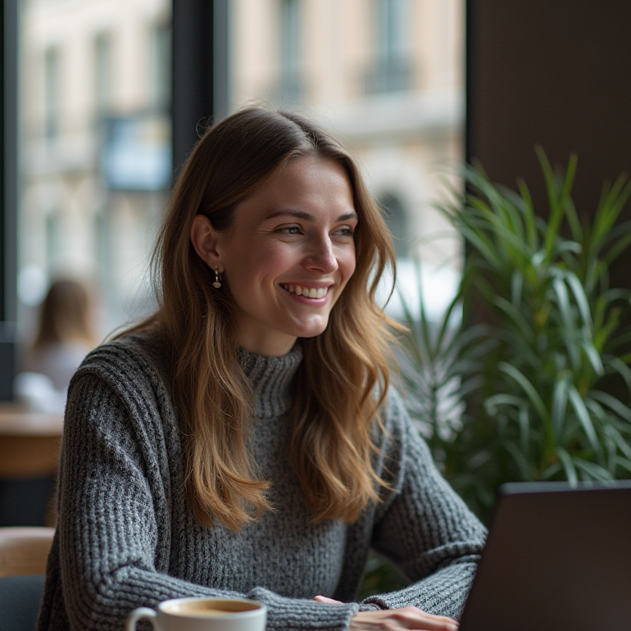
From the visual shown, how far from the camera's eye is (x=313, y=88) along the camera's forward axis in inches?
520

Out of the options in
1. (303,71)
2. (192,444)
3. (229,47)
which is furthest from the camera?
(303,71)

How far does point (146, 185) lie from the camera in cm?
602

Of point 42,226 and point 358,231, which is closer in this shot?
point 358,231

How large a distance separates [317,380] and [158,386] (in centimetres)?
29

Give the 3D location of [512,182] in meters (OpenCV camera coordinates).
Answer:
(0.49, -0.33, 2.73)

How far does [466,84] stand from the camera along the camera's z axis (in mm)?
2955

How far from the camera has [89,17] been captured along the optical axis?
11196 mm

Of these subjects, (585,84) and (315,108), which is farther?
(585,84)

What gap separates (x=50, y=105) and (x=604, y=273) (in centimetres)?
1031

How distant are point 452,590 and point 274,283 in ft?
1.57

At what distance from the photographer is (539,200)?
2656 millimetres

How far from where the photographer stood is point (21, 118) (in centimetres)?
554

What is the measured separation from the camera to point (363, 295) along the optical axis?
1715 mm

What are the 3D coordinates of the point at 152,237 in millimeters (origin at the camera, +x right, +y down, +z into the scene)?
(-261, -125, 1765)

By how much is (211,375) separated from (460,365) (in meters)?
1.05

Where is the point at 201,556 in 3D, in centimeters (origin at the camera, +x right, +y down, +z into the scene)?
(-15, 32, 143)

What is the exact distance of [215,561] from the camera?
4.74ft

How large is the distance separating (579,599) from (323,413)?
67 centimetres

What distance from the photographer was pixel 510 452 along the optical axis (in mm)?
2217

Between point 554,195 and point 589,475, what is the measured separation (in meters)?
0.59

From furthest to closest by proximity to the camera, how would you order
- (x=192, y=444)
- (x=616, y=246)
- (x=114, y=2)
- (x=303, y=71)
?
(x=303, y=71) → (x=114, y=2) → (x=616, y=246) → (x=192, y=444)

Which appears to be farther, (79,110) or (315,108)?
(79,110)
